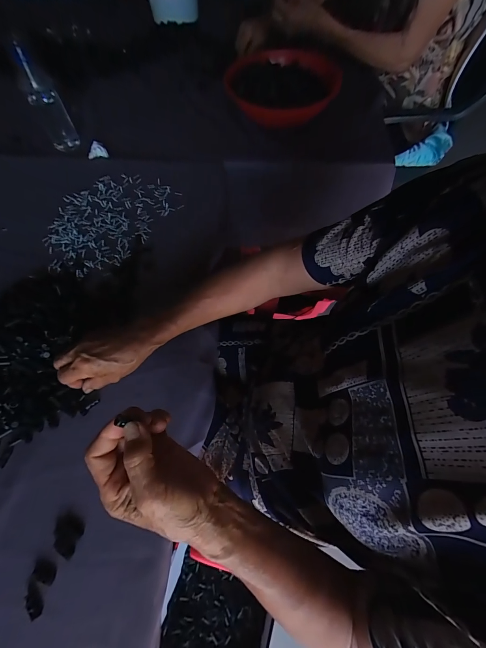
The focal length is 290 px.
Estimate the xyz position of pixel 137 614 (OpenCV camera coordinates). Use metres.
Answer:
(-0.111, 0.306, 0.303)

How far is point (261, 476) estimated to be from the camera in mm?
416

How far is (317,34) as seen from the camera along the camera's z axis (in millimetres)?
596

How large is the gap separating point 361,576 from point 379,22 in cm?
113.7

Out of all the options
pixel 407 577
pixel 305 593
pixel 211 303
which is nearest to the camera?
pixel 407 577

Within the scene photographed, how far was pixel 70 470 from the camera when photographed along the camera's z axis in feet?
1.181

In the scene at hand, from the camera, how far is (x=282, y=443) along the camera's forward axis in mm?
372

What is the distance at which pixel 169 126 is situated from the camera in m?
0.778

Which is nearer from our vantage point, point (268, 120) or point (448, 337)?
point (448, 337)

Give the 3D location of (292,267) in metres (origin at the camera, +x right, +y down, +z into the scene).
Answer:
(0.064, -0.073, 0.374)

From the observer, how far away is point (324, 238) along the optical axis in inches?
12.98

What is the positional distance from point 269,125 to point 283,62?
170 millimetres

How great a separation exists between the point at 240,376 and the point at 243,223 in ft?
1.080

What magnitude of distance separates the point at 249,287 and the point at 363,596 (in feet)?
1.134

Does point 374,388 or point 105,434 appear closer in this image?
point 105,434

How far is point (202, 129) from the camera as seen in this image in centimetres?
77.1

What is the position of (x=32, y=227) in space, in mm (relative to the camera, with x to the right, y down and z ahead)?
(-390, -179, 536)

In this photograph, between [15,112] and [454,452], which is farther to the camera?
[15,112]

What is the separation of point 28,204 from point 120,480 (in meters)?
0.587

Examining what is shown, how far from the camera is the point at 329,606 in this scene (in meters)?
0.249

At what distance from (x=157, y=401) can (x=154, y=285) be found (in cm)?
19.0

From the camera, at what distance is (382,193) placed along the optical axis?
661 millimetres

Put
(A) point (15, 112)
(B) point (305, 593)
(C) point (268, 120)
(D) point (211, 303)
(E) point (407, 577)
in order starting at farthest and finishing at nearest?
(A) point (15, 112) > (C) point (268, 120) > (D) point (211, 303) > (B) point (305, 593) > (E) point (407, 577)
